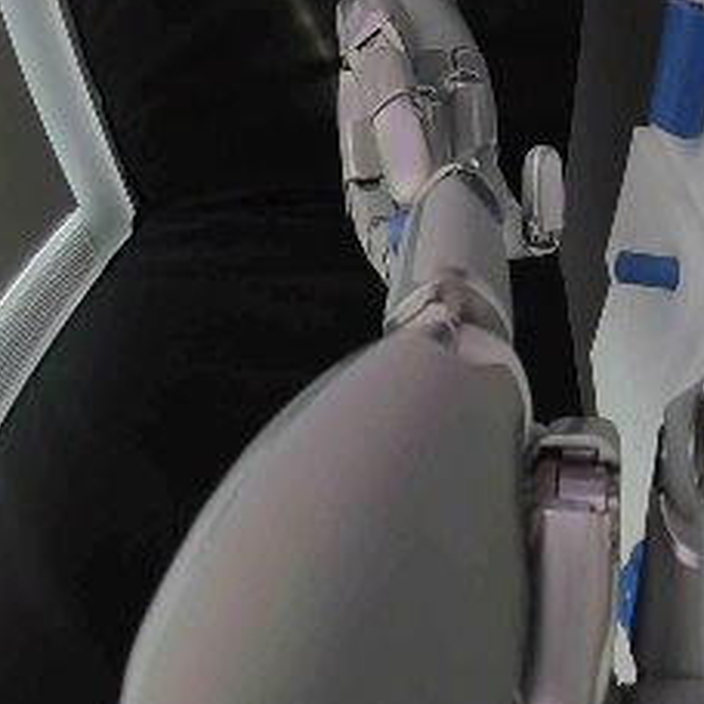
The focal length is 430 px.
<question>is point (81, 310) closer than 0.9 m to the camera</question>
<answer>No.</answer>
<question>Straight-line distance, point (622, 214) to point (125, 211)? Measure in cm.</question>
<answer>I'd say 194.1 cm.</answer>
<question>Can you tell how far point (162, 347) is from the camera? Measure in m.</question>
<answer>Its depth is about 1.232 m.</answer>
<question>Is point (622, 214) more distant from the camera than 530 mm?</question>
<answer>No.</answer>
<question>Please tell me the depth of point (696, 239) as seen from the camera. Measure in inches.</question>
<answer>Depth: 6.9 in.</answer>
